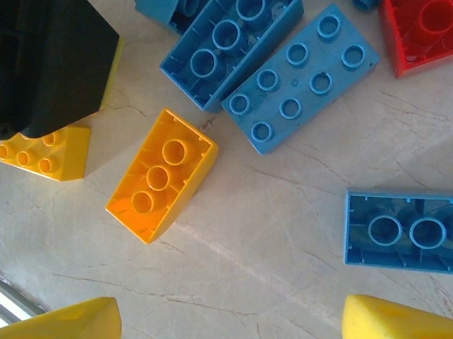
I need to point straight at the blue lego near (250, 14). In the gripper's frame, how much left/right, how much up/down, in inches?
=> 0.4 inches to the right and 3.0 inches up
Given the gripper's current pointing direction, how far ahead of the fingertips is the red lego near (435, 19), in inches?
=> Around 3.0 inches
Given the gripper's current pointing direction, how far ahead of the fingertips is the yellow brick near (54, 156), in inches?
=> Around 4.3 inches
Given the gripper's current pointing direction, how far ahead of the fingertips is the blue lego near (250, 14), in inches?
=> Around 4.1 inches
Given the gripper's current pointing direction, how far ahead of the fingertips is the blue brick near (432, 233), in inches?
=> Around 1.9 inches
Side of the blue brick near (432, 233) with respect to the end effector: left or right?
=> Right
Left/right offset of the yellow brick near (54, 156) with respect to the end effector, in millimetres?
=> 98 millimetres to the left
